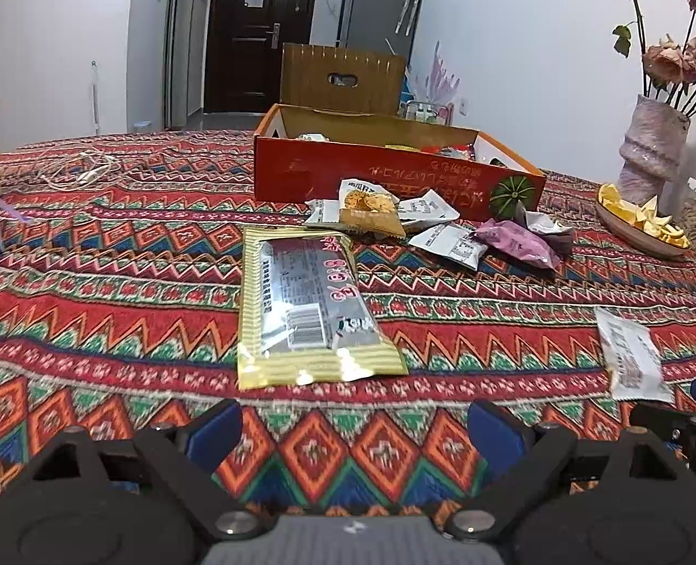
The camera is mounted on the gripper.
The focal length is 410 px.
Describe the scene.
A table covered with a colourful patterned cloth holds several snack packets and an open box. A vase of flowers and a dish stand on the right, and a dark door is visible in the background. Black gripper parts with blue pads show at the bottom of the view.
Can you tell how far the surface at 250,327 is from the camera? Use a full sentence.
Relative to the camera, the surface at 250,327 sits at a depth of 237 mm.
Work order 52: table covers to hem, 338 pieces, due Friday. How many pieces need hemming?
338 pieces
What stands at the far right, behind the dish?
It is a textured vase holding pink flowers.
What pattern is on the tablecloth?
Rows of diamonds and zigzags
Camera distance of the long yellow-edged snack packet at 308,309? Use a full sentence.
From the lens, the long yellow-edged snack packet at 308,309 is about 248 mm away.
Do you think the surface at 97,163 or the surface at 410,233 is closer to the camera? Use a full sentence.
In this photo, of the surface at 97,163 and the surface at 410,233, the one closer to the camera is the surface at 410,233.
